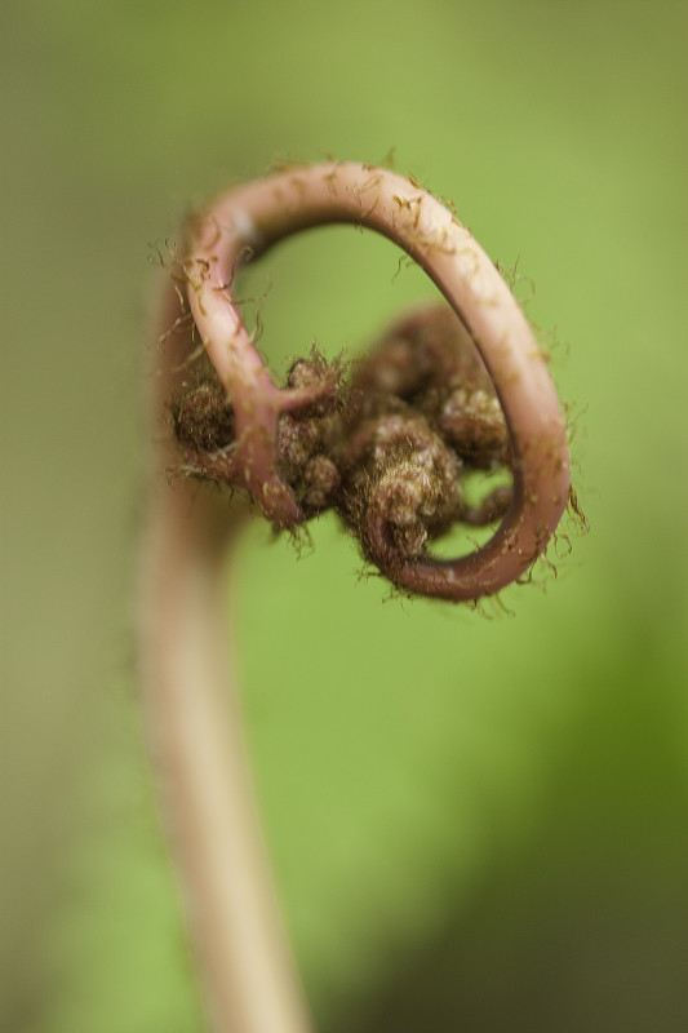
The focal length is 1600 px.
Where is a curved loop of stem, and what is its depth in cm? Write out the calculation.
Pixel: (469, 302)
Endpoints: (244, 186), (542, 546)
Apparent span = sqrt((542 - 244)^2 + (546 - 186)^2) = 467 px
True span: about 2.5 cm
Depth = focal length * true span / apparent span = 1600 * 2.5 / 467 = 8.6 cm
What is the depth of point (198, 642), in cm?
11.1
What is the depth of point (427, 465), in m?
0.09
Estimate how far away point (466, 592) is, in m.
0.09
